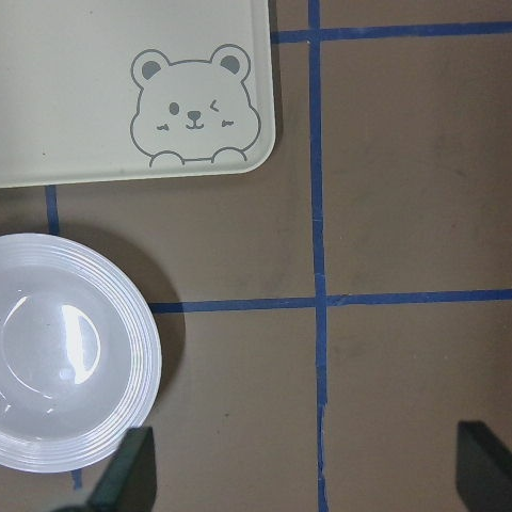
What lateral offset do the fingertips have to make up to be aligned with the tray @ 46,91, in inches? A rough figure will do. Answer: 8 inches left
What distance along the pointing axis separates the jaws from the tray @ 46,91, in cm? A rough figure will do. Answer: About 30 centimetres
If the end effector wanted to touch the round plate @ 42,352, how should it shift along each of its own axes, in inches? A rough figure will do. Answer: 9 inches left, then 3 inches down, then 12 inches forward
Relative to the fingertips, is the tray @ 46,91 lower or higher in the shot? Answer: Higher
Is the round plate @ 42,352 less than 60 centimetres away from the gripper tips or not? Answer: Yes
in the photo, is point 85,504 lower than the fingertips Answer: Yes
